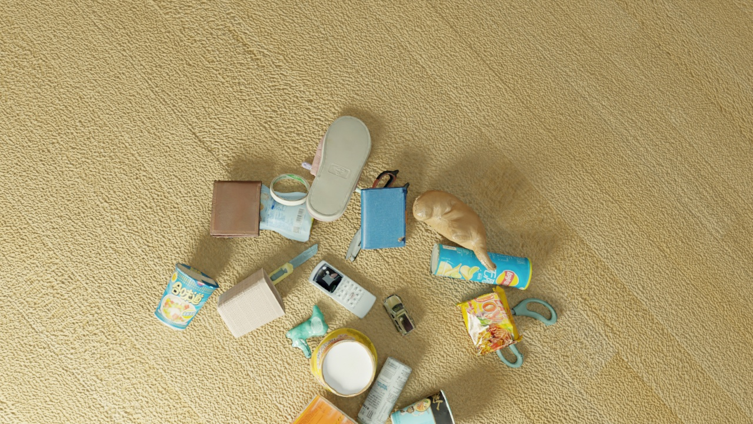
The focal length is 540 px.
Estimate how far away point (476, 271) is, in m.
1.142
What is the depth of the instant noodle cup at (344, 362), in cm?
109.6
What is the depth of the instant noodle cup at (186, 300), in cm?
109.2
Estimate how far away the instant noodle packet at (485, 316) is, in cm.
116.2
